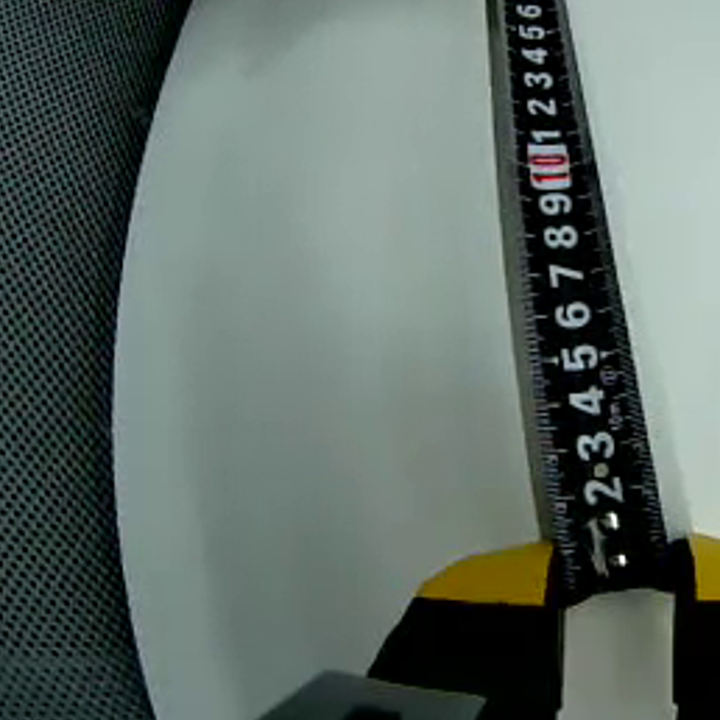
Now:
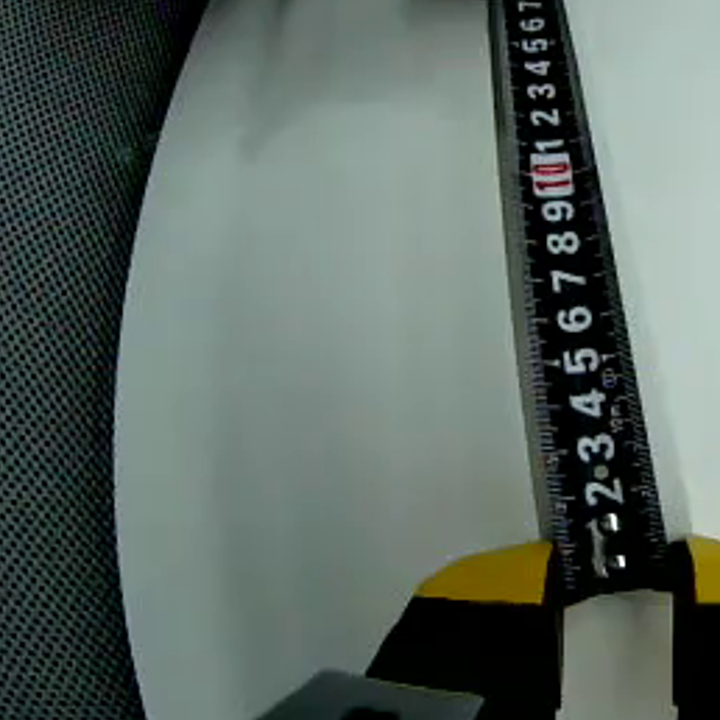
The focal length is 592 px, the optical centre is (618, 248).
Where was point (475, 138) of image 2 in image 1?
[471, 47]
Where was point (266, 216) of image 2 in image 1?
[270, 123]
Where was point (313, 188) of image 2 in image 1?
[316, 96]
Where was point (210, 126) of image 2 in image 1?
[217, 51]
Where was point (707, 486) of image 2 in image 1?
[690, 356]
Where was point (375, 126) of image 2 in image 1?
[376, 41]
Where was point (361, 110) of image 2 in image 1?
[363, 27]
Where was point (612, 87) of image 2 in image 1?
[598, 3]
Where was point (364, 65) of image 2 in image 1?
out of view
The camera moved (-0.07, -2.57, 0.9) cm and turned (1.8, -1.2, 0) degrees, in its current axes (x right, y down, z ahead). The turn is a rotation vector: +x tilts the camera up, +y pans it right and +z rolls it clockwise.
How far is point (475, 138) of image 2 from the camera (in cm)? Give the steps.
In image 1: (471, 47)
Lens distortion: too large to triangulate
Depth ≈ 17.0 cm
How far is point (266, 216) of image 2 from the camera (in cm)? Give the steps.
In image 1: (270, 123)
Lens distortion: too large to triangulate
Depth ≈ 16.1 cm
